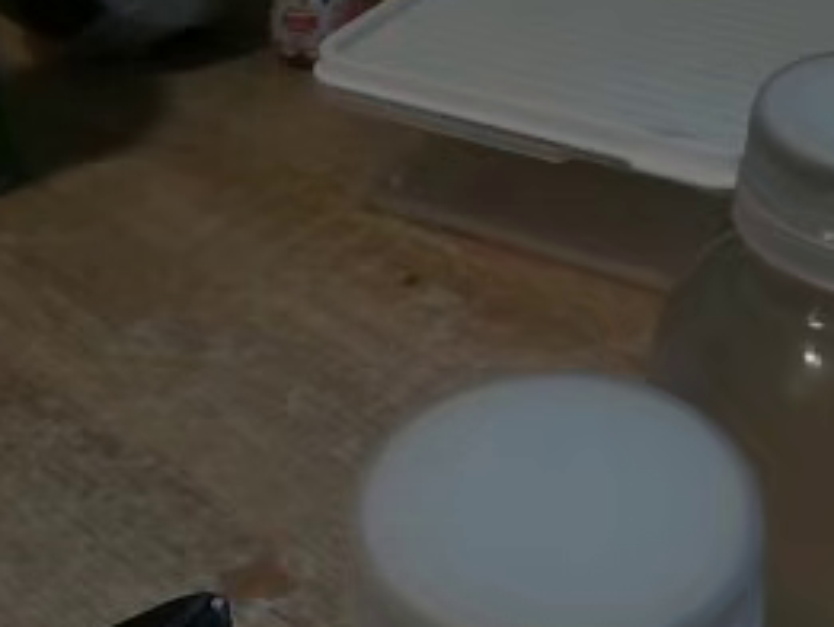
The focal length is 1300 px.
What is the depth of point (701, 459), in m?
0.126
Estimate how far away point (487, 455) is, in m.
0.126
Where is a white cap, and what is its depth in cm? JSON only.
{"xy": [560, 529], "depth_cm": 11.8}
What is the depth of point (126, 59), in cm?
47.8
